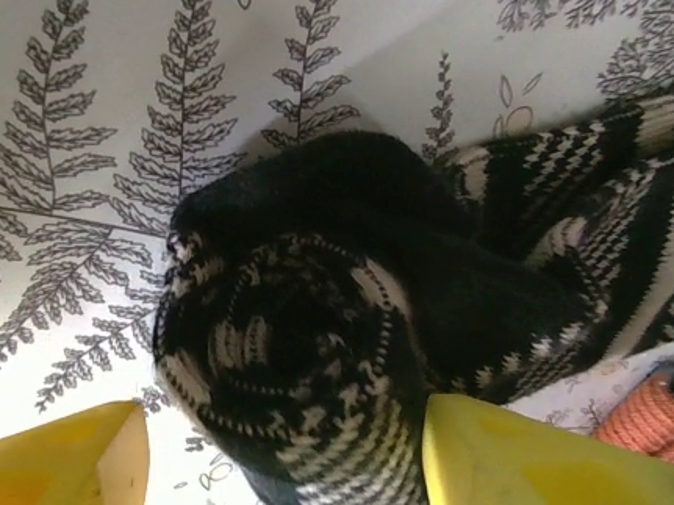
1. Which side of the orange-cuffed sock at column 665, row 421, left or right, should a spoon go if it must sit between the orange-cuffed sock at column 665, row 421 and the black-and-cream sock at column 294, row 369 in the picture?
left
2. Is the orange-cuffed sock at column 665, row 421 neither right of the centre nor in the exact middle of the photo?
no
